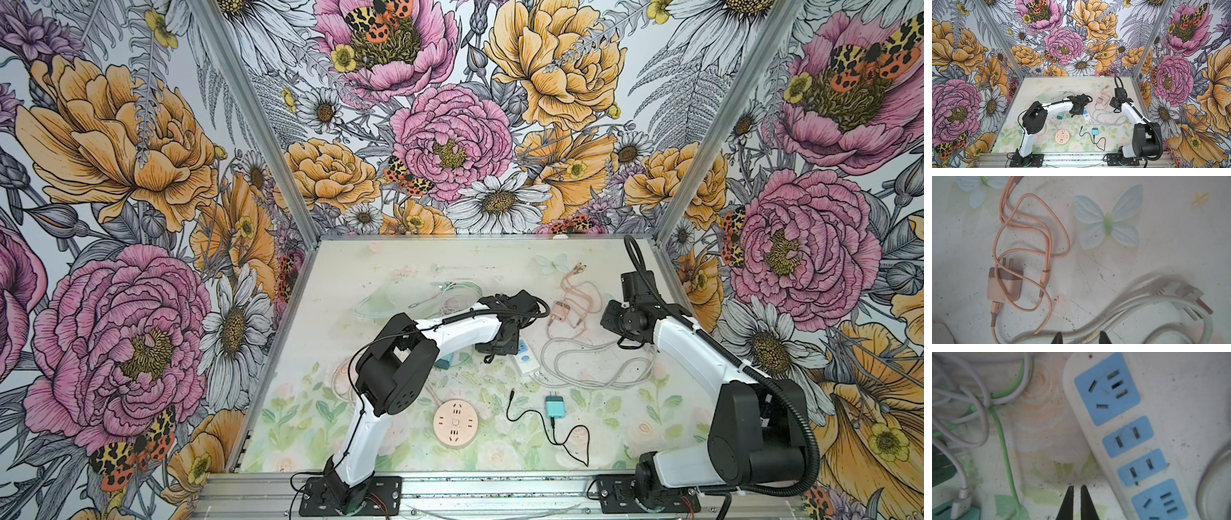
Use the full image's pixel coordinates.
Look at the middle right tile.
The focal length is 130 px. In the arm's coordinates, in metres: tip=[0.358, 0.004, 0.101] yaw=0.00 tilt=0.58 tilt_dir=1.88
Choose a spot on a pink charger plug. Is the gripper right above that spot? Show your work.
Pink charger plug: pixel (1005, 284)
Spot straight below the gripper: (1091, 308)
Gap right in the picture ≈ -0.121 m
Gap up in the picture ≈ 0.035 m
Picture right, in the arm's axes = (cos(yaw), sin(yaw)) = (cos(0.00), sin(0.00)) = (1.000, 0.000)
Picture up, in the arm's axes = (-sin(yaw), cos(yaw)) = (0.000, 1.000)
Move = gap right × picture right + gap up × picture up = -0.121 × (1.000, 0.000) + 0.035 × (0.000, 1.000) = (-0.121, 0.035) m
New position = tip + move = (0.358, 0.004) + (-0.121, 0.035) = (0.237, 0.039) m
Length of the move = √((-0.121)² + 0.035²) = 0.126 m
Lined up (within 0.02 m)? 0.126 ≥ 0.02, so no
